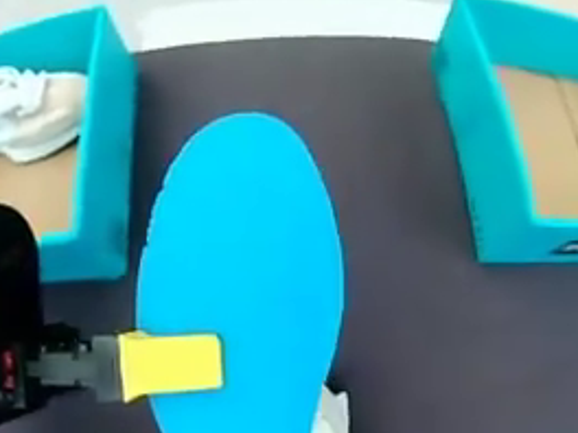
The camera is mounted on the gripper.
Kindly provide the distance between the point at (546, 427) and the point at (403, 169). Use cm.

Approximately 35.3 centimetres.

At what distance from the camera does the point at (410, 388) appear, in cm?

Depth: 46.3 centimetres.

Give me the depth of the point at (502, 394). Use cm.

Somewhere near 46.2 centimetres.

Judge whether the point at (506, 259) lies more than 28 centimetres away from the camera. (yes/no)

Yes.

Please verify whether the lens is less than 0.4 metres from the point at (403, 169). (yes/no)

No.

